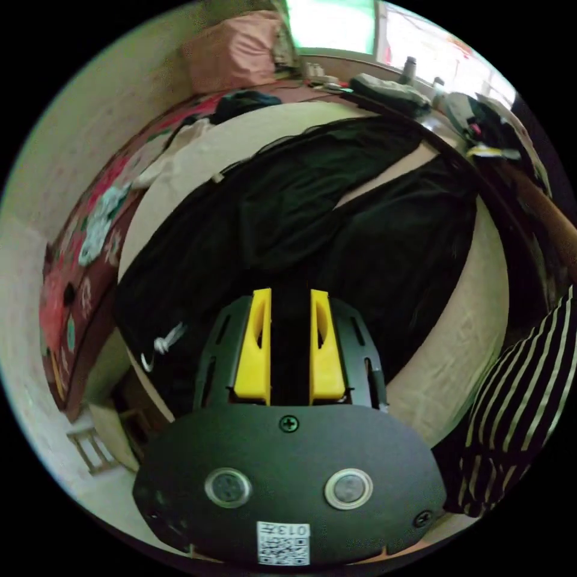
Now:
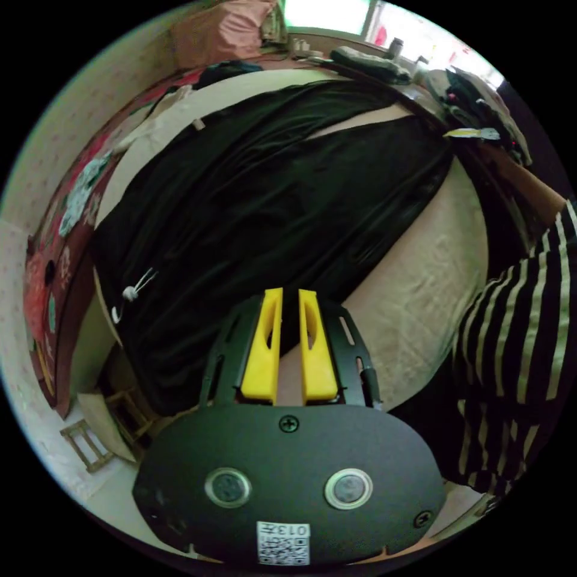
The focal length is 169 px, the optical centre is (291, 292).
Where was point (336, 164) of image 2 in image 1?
[375, 247]
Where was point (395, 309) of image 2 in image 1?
[414, 395]
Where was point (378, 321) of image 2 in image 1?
[398, 406]
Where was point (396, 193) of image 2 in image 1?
[431, 277]
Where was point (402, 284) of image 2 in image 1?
[425, 372]
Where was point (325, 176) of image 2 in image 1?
[364, 265]
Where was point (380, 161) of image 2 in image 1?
[418, 236]
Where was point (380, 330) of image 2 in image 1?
[398, 414]
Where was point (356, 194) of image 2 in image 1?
[393, 286]
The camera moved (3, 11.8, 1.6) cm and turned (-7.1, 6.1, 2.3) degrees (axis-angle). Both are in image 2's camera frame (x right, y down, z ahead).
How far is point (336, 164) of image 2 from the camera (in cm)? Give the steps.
In image 1: (375, 247)
Lens distortion: too large to triangulate
Estimated depth ≈ 25.2 cm
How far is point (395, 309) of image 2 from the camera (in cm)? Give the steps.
In image 1: (414, 395)
Lens distortion: too large to triangulate
Estimated depth ≈ 24.9 cm
